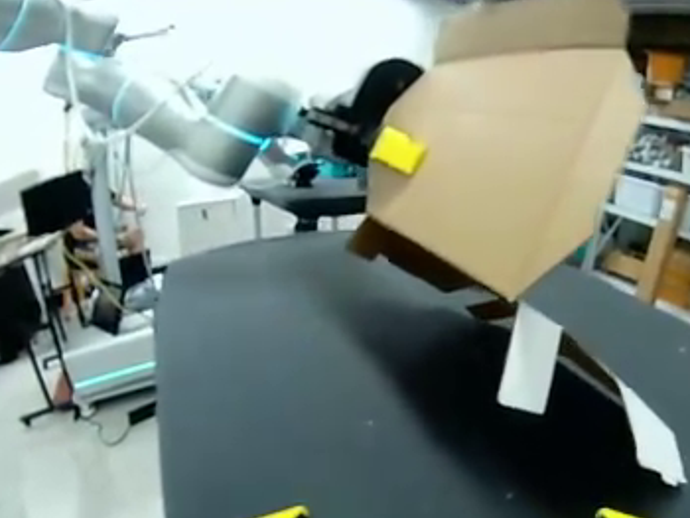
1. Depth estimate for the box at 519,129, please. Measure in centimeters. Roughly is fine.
I'd estimate 20 centimeters.
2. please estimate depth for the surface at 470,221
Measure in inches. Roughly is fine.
It's roughly 8 inches from the lens.
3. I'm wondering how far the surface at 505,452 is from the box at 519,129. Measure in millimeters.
Roughly 214 millimeters.
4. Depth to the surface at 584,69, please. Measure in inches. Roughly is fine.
Roughly 6 inches.
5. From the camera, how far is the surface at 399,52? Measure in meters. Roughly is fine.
About 3.37 meters from the camera.
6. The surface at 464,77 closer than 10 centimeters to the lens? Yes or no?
No.
